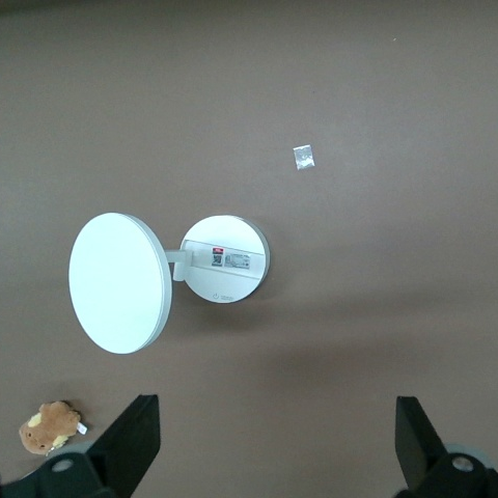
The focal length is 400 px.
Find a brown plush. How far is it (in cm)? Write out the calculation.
Position in the image: (49, 427)
Opposite edges: (39, 408), (61, 445)
Size in the image = sqrt((61 - 39)^2 + (445 - 408)^2) = 43 px
Actual size ≈ 6.2 cm
Distance = focal length * actual size / size in the image = 400 * 6.2 / 43 = 57.7 cm
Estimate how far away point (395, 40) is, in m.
0.524
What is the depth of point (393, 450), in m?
0.578
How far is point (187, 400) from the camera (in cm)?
59.3
